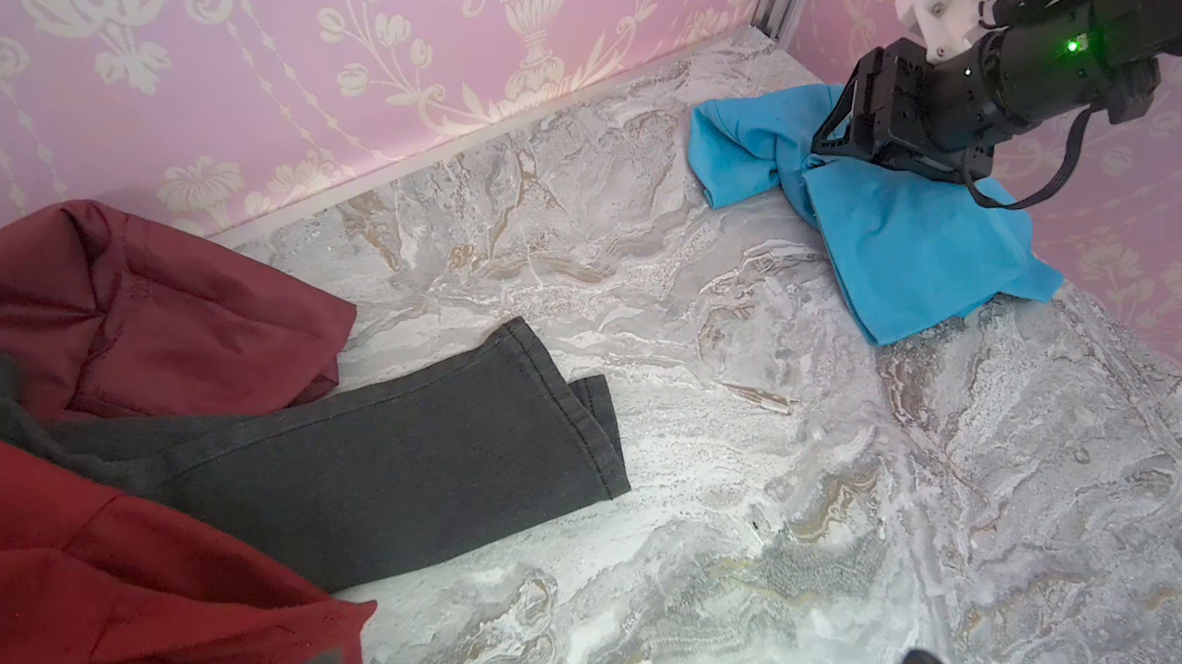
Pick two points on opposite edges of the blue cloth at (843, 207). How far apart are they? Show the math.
Real size ≈ 28.4 cm
Edge pixels: (694, 109), (984, 300)
Apparent size = √((984 − 694)² + (300 − 109)²) = 347 px
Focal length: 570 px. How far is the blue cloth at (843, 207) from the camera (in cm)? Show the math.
Distance from the camera = focal length × real size ÷ apparent size = 570 × 28.4 ÷ 347 = 46.7 cm
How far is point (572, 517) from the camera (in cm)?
34.2
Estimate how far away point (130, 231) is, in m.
0.300
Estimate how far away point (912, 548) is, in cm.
36.2
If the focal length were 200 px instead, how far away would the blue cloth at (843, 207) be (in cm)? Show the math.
Distance from the camera = focal length × real size ÷ apparent size = 200 × 28.4 ÷ 347 = 16.4 cm
